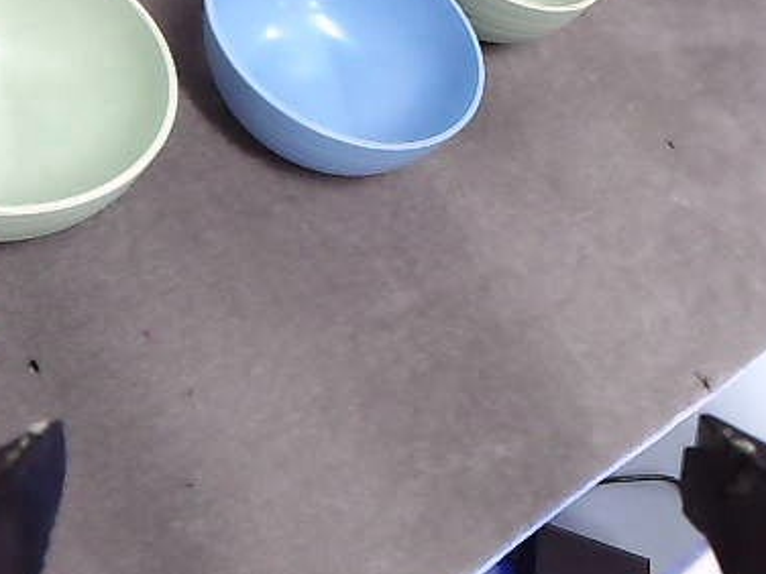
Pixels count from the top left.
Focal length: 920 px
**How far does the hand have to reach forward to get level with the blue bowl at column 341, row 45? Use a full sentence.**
The axial distance from the jaws to the blue bowl is 0.374 m.

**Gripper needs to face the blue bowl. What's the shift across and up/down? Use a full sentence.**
The planar move that aligns the end effector with the blue bowl is 0.020 m left and 0.010 m up.

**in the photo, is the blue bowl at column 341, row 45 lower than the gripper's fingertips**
No.

